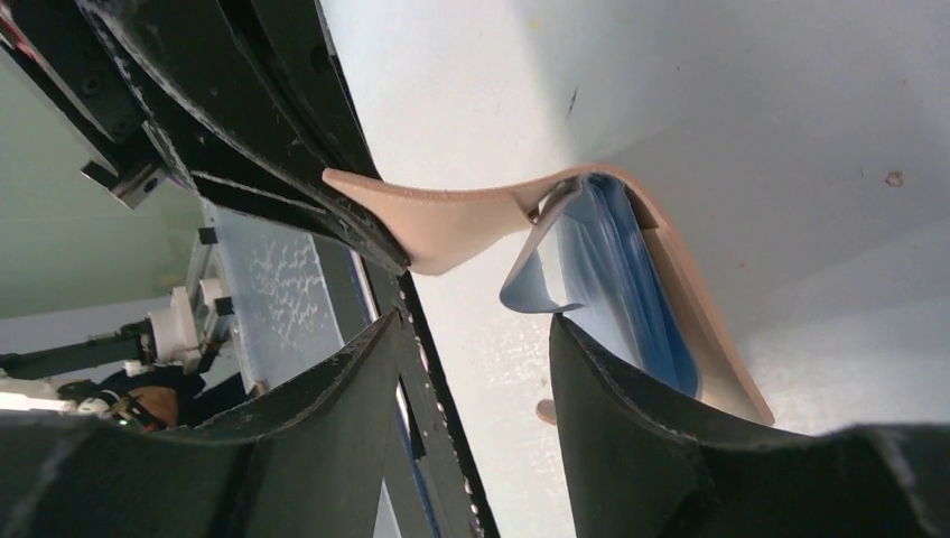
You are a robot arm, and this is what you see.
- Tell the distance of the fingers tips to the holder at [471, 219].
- 3.5 centimeters
